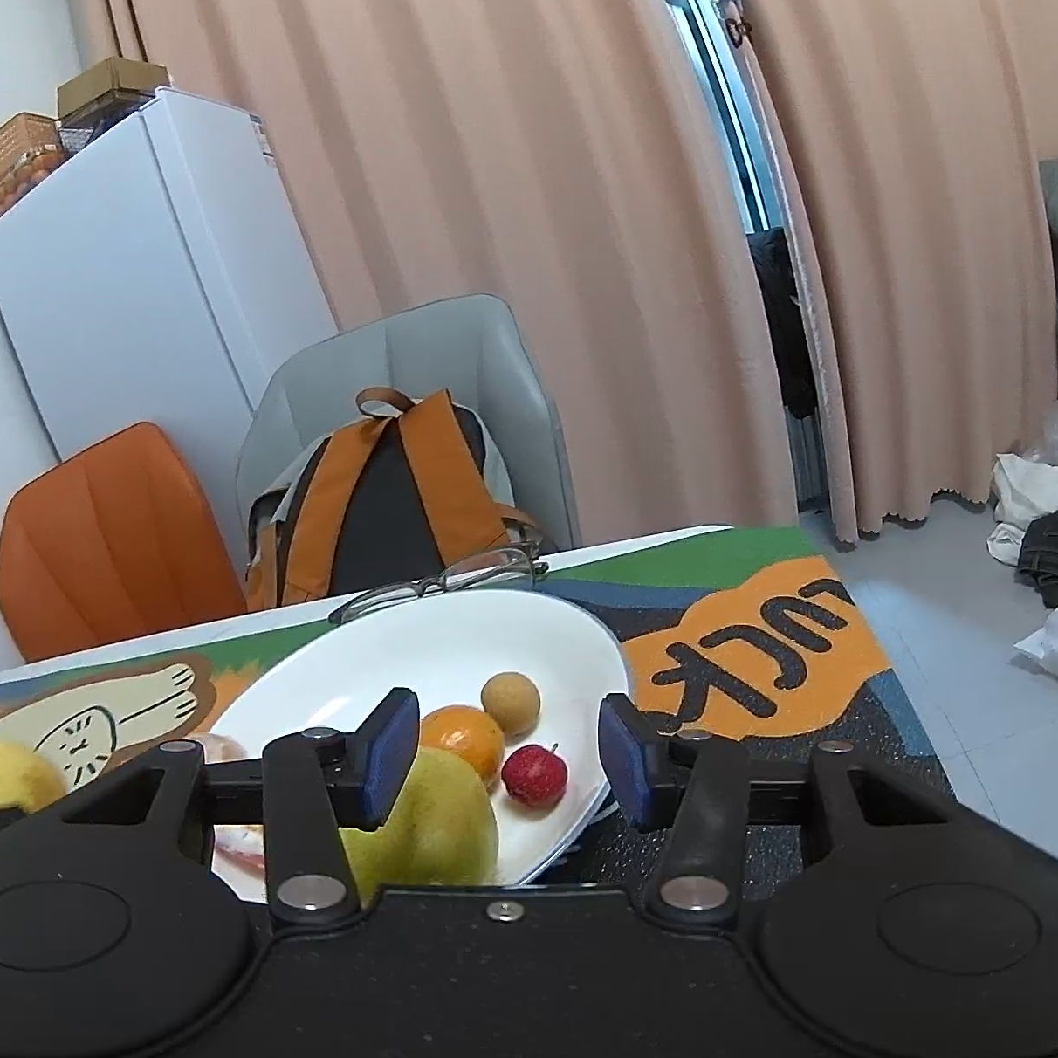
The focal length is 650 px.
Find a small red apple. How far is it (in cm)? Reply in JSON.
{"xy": [532, 773], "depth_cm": 22.6}
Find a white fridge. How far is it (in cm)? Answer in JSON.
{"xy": [138, 270], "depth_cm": 93.5}
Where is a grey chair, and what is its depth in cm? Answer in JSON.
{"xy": [417, 366], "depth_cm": 80.2}
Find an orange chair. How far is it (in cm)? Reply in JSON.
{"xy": [112, 540], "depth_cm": 103.1}
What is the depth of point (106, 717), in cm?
42.1
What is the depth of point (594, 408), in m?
1.45
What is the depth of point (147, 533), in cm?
102.3
